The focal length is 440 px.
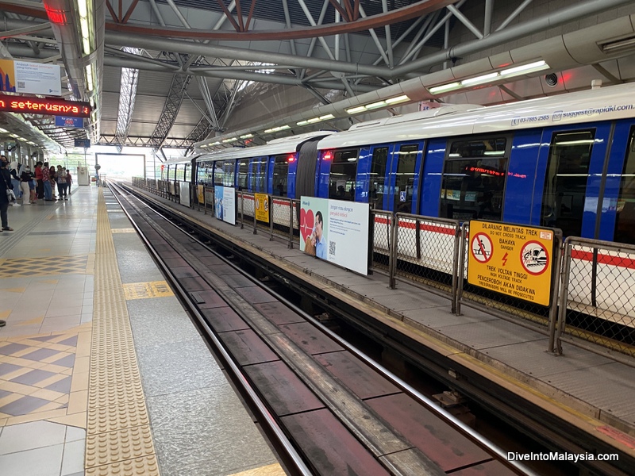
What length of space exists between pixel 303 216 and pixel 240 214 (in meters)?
5.24

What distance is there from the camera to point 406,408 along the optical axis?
3955mm

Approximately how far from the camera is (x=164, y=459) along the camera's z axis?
2.68 m

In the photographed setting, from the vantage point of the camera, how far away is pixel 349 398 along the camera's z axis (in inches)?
157

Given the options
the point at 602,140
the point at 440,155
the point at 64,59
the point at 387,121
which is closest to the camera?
the point at 602,140

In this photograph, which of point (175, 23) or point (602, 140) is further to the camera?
point (175, 23)

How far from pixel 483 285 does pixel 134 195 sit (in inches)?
1502

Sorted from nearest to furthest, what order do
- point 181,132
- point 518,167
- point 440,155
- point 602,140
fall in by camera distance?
point 602,140 → point 518,167 → point 440,155 → point 181,132

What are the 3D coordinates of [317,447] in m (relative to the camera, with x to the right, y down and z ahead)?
(0.00, 1.57, 3.32)

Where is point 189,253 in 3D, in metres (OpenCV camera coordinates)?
(-3.36, 0.41, 11.55)

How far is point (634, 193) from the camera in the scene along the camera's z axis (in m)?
4.34

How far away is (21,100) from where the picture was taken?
41.3 feet

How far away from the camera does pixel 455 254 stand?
5113 millimetres

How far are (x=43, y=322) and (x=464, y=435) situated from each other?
4727mm

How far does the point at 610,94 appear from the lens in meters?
4.63

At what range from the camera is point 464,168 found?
6.40 m

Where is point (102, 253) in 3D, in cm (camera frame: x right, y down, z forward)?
(-464, 33, 952)

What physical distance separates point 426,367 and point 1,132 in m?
27.6

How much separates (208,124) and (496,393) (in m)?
46.4

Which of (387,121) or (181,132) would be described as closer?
(387,121)

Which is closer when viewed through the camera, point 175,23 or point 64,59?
point 64,59

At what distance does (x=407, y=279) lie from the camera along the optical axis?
6.36 metres

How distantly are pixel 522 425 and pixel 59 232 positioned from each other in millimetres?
13039
